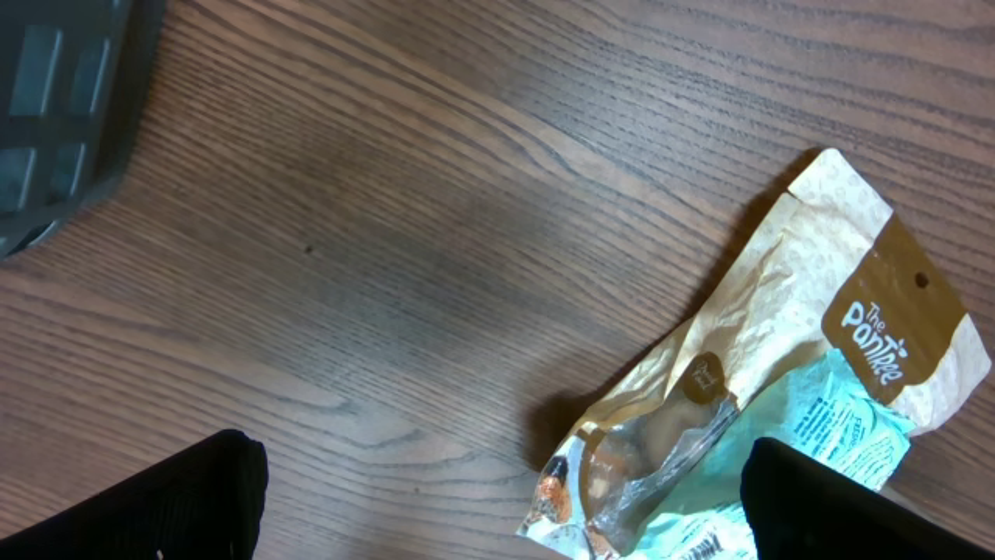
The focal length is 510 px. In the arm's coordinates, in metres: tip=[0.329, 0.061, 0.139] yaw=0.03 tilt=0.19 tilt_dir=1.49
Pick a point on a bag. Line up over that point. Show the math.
Bag: pixel (809, 358)
Where the gripper would land: (490, 272)
Gap right in the image ≈ 0.131 m
Gap up in the image ≈ -0.025 m
Image right, in the arm's axes = (cos(yaw), sin(yaw)) = (cos(0.03), sin(0.03)) = (1.000, 0.030)
Image up, in the arm's axes = (-sin(yaw), cos(yaw)) = (-0.030, 1.000)
Move = gap right × image right + gap up × image up = 0.131 × (1.000, 0.030) + (-0.025) × (-0.030, 1.000) = (0.132, -0.021) m
New position = tip + move = (0.329, 0.061) + (0.132, -0.021) = (0.461, 0.040) m
Distance to move = √(0.132² + (-0.021)²) = 0.134 m
Lined up before moving (within 0.02 m)? 0.134 ≥ 0.02, so no
